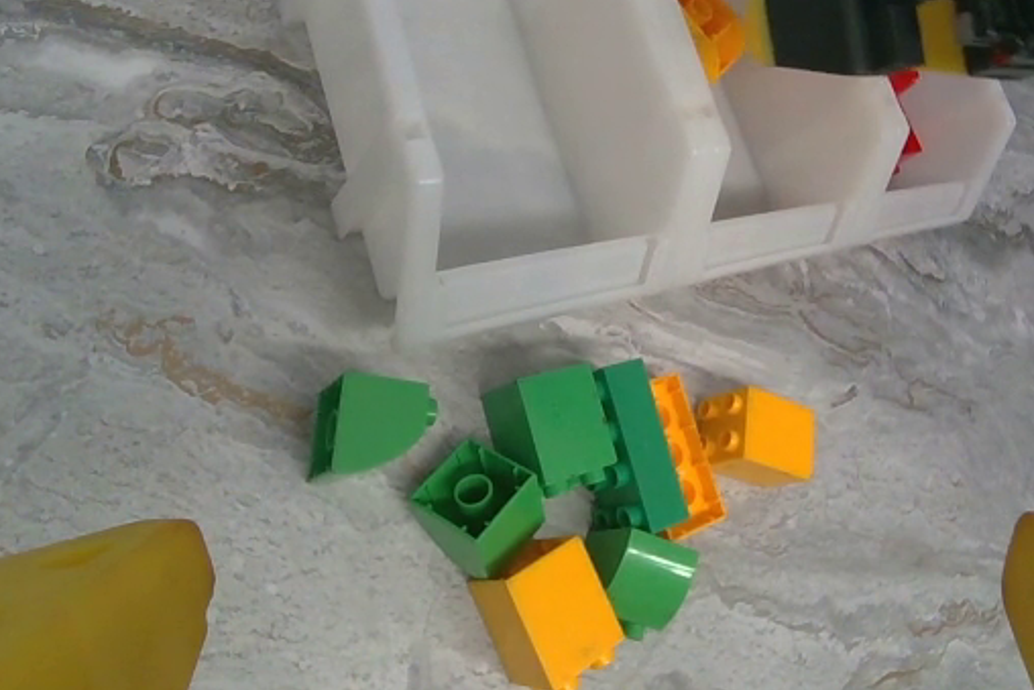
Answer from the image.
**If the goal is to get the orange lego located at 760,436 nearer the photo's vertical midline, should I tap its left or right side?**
Right.

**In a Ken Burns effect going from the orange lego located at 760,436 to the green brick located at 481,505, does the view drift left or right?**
Left.

